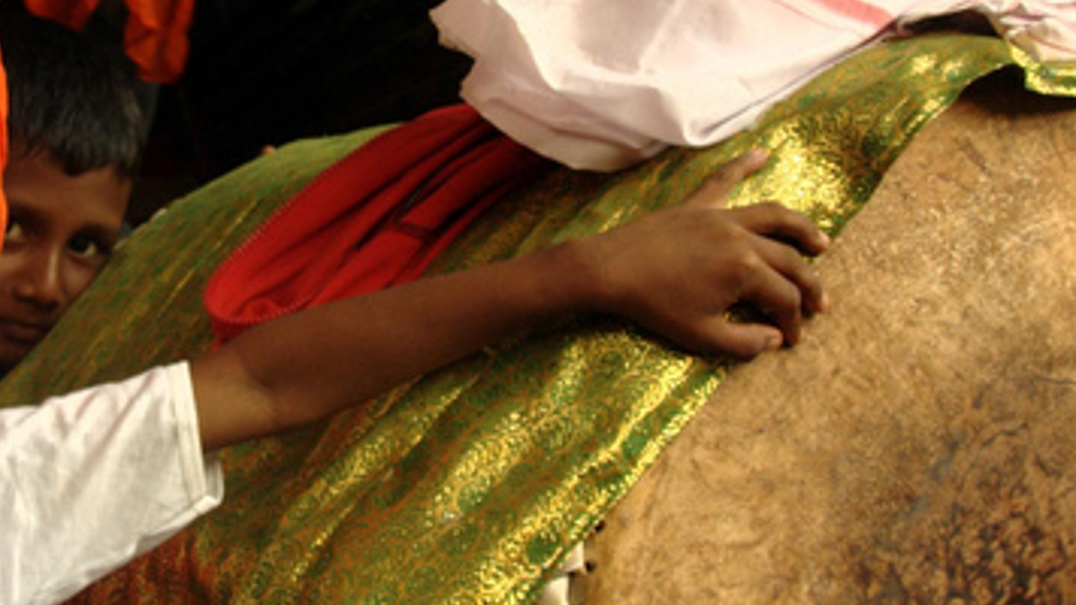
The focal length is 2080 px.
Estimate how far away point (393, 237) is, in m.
1.970
